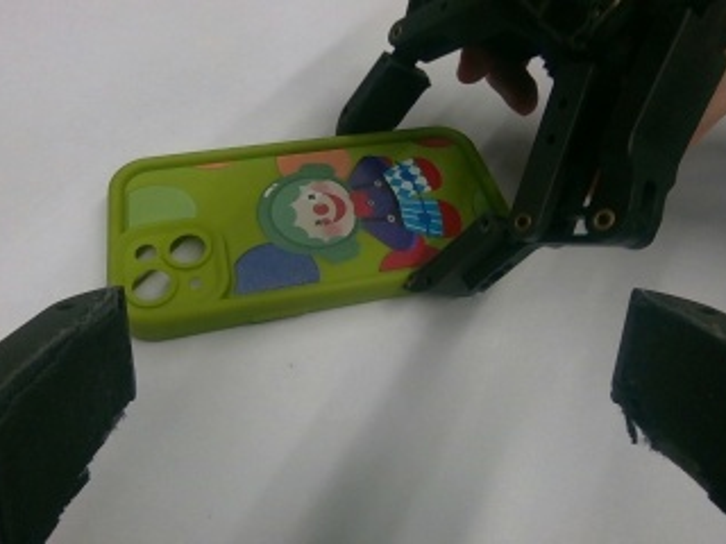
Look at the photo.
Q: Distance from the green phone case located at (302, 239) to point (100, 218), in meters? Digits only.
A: 0.082
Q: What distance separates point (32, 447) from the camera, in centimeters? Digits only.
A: 5.9
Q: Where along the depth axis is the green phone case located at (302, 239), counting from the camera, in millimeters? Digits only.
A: 180
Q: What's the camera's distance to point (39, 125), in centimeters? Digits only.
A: 21.0
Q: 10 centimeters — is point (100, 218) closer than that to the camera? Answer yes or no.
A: No
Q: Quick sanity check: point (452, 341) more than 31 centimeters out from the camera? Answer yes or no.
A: No
